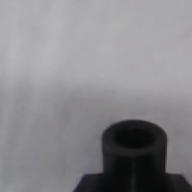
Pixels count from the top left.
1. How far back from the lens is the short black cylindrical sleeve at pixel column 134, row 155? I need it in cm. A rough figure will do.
10 cm
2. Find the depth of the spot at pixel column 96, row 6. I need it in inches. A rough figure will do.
5 in
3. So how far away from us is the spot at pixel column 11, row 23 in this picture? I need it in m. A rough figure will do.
0.12 m
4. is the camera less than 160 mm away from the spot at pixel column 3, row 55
yep
